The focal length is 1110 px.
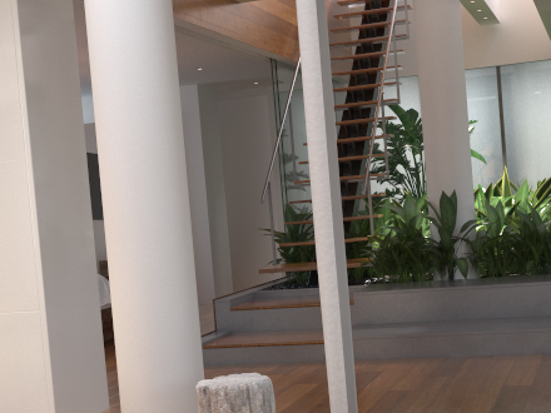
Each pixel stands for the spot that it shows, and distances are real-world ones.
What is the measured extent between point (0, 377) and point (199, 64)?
17.8ft

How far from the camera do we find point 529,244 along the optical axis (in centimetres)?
770

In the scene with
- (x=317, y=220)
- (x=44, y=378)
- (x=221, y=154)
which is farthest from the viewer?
(x=221, y=154)

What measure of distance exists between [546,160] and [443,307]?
511cm

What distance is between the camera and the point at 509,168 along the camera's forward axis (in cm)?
1209

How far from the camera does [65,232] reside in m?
5.54

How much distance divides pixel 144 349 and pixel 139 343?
0.10 ft

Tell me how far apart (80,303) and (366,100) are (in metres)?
5.20

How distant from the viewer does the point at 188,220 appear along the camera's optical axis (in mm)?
4175

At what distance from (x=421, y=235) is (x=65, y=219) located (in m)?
3.25

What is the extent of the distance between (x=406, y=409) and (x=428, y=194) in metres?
3.09

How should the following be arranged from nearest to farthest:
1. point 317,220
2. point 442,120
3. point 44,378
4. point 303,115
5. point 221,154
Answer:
point 317,220, point 44,378, point 442,120, point 303,115, point 221,154

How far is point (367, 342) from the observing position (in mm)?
6860

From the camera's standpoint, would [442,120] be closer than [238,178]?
Yes

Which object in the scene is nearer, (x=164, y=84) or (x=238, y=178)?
(x=164, y=84)

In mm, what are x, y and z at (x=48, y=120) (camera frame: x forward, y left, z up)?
(5464, 1123, 424)

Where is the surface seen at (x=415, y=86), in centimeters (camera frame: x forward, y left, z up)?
(1235, -152, 130)

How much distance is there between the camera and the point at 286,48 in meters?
9.81

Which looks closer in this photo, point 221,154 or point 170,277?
point 170,277

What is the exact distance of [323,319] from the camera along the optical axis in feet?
13.3

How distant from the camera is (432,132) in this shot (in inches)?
313

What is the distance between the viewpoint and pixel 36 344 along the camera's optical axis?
529 centimetres

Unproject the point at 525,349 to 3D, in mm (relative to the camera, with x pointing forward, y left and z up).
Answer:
(6597, -1470, -847)
